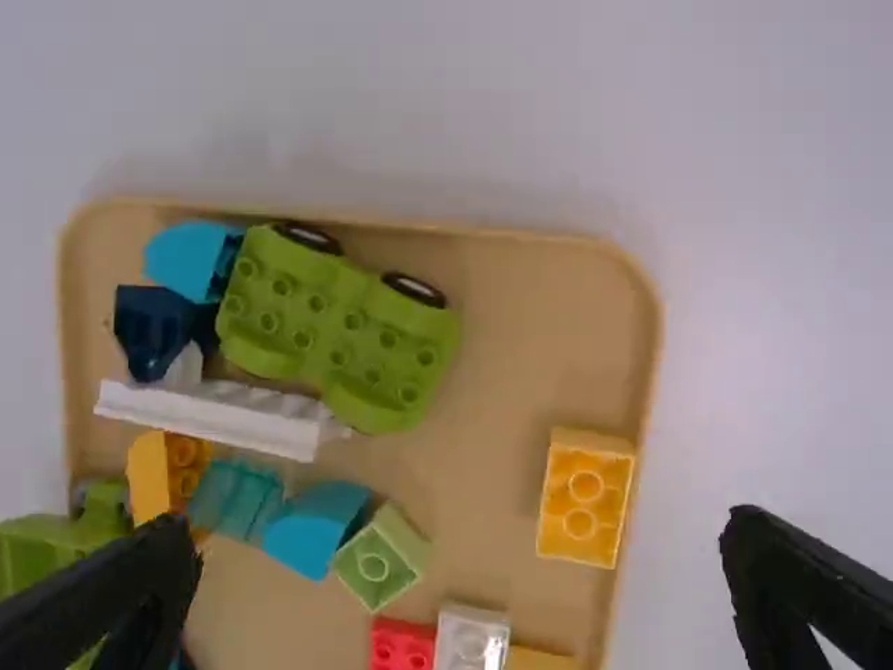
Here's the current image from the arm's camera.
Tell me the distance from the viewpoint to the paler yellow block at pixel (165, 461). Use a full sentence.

The range from the camera to the paler yellow block at pixel (165, 461) is 23.4 cm.

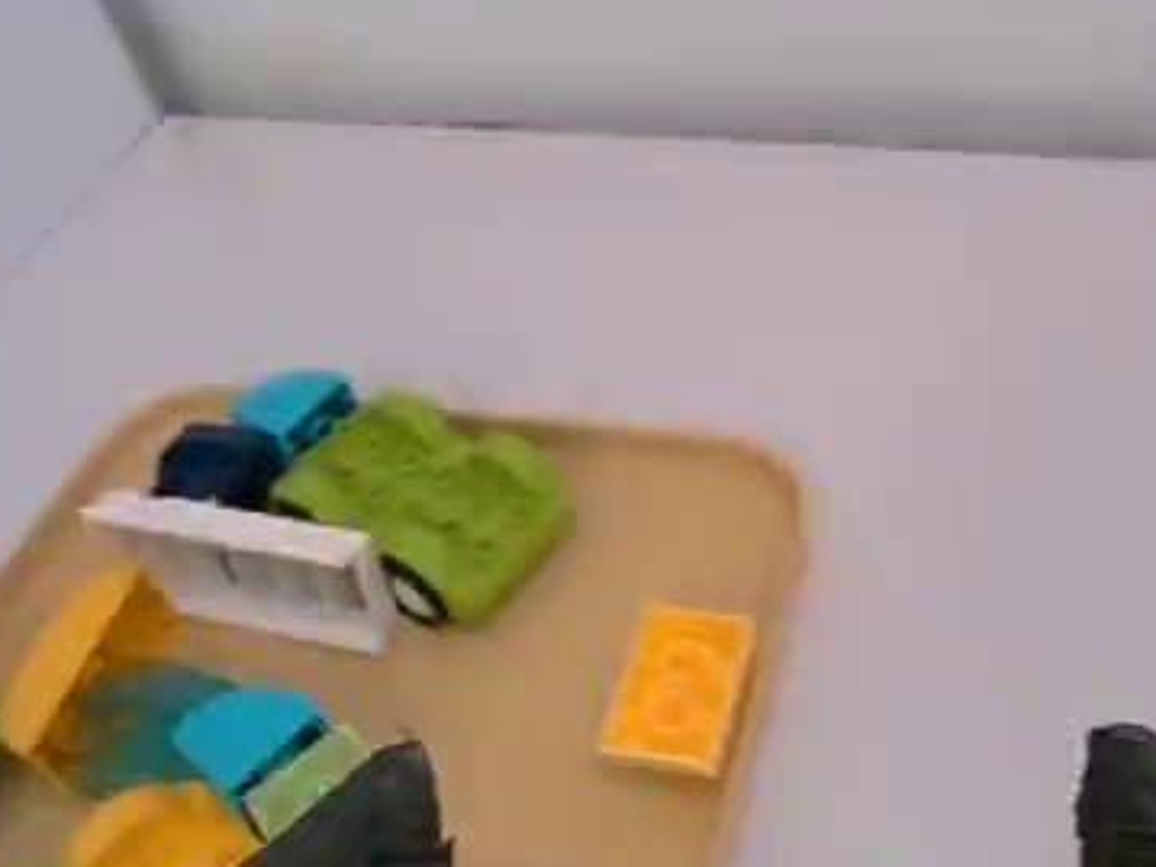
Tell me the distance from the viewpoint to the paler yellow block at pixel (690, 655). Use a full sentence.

The range from the camera to the paler yellow block at pixel (690, 655) is 35.8 cm.

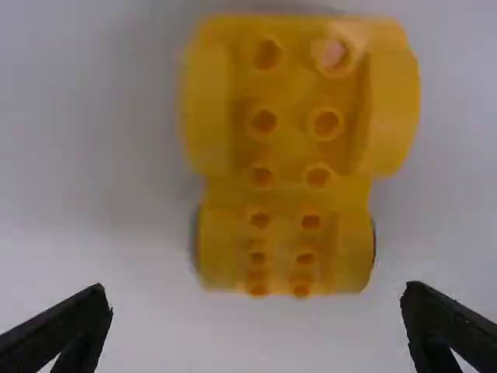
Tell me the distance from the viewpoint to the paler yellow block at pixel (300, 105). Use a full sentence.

The range from the camera to the paler yellow block at pixel (300, 105) is 8.1 cm.

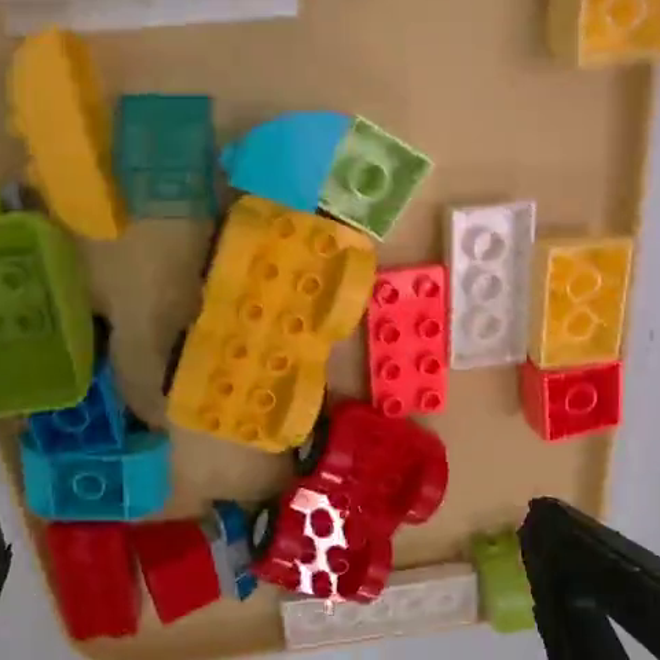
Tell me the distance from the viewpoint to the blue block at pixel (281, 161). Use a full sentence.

The range from the camera to the blue block at pixel (281, 161) is 17.3 cm.

